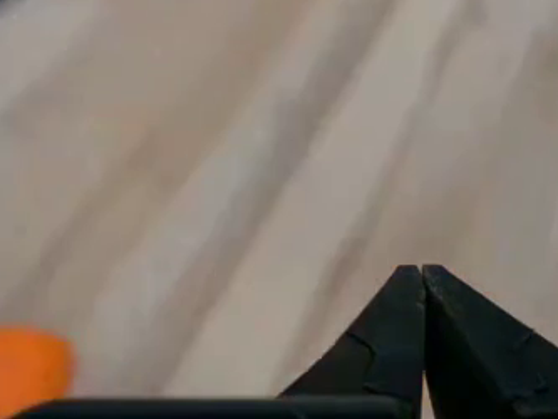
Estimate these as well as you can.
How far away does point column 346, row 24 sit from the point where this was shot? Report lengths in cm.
33.9

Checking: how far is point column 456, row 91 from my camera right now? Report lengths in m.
0.325

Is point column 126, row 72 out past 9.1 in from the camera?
yes

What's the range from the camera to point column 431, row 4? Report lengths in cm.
35.7

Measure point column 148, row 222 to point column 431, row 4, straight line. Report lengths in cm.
23.8

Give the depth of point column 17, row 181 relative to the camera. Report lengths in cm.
27.0

